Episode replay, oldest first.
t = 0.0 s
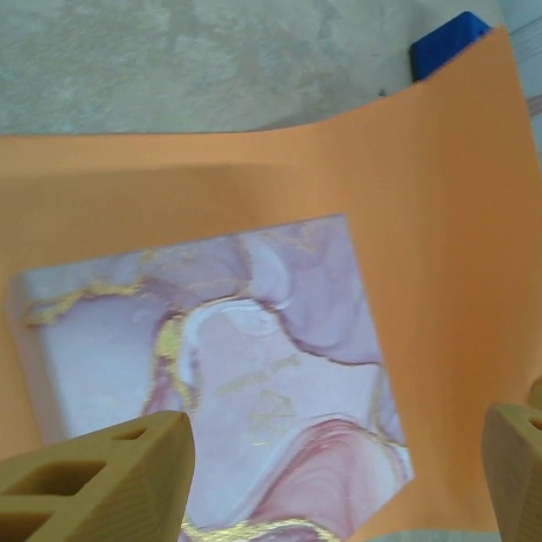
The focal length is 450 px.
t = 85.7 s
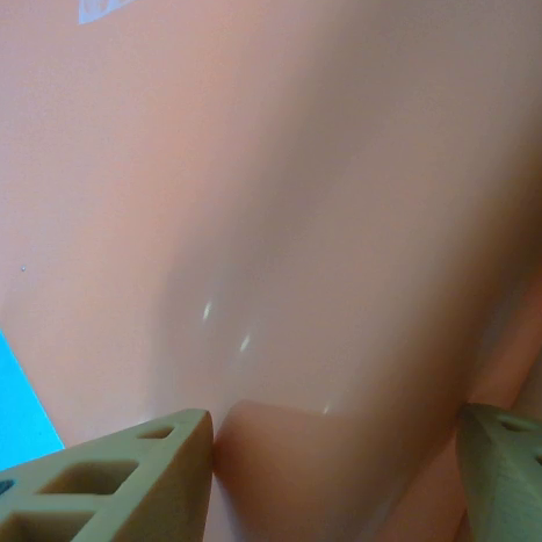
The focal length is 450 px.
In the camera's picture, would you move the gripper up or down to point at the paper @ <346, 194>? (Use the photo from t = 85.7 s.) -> up
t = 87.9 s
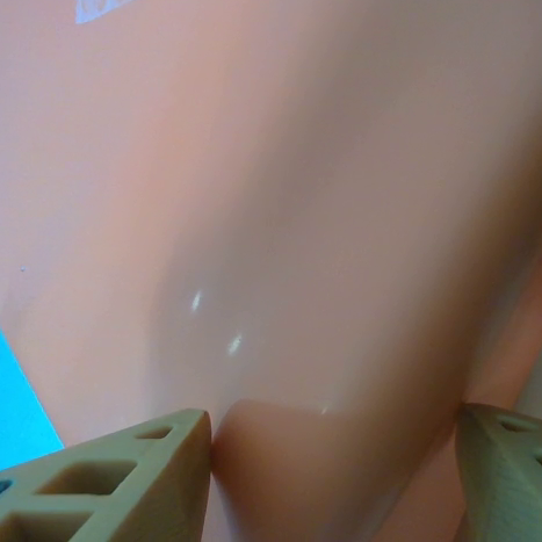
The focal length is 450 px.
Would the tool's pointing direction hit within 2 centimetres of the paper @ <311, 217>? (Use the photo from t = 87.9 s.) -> No.
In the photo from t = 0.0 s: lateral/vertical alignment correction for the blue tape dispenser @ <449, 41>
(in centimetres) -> 10.7 right, 7.2 up
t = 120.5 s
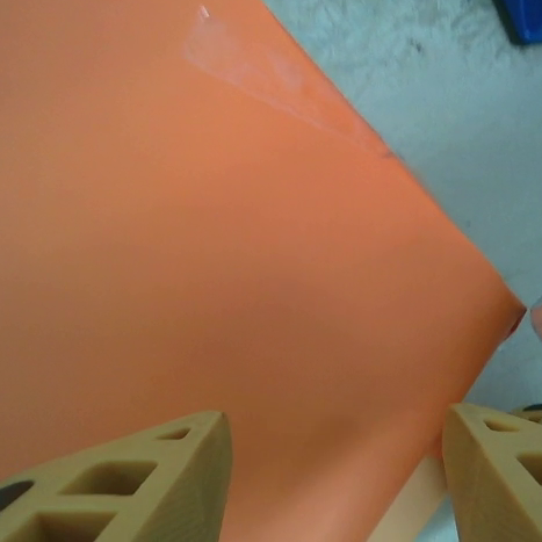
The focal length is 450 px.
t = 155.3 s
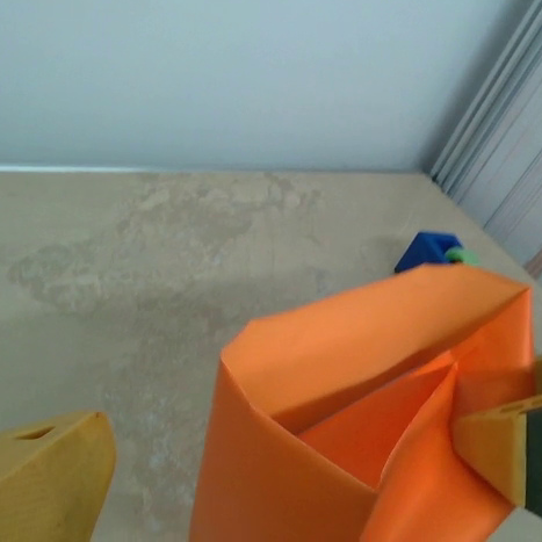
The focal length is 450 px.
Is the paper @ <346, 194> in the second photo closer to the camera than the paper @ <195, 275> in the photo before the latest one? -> Yes.
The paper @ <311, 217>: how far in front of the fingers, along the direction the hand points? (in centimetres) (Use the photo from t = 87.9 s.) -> 1.0
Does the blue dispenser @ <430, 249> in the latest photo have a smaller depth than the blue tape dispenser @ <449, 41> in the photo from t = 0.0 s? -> No.
